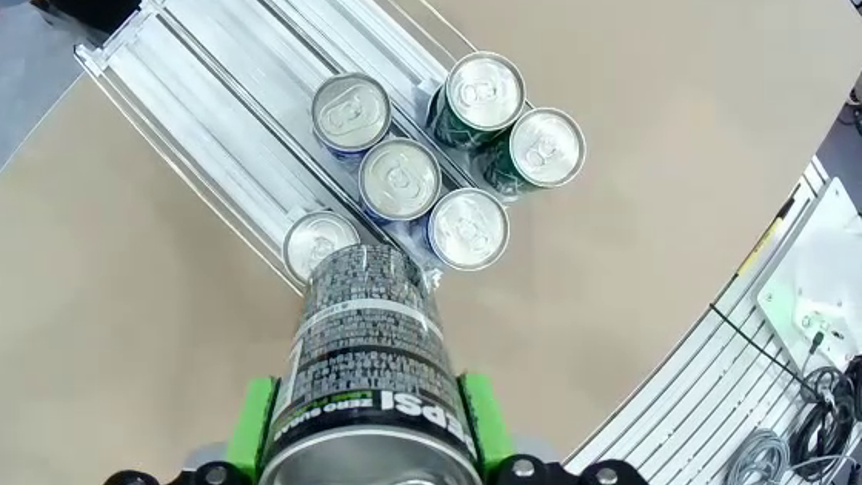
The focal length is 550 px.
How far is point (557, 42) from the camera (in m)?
0.483
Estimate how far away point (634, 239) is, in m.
0.486
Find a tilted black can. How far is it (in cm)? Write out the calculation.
Pixel: (365, 336)
Edge pixels: (274, 409), (465, 409)
Span in the image = 465 - 274 = 191 px
Real span ≈ 4.3 cm
Depth = focal length * real span / span in the image = 550 * 4.3 / 191 = 12.4 cm
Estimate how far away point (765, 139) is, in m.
0.487
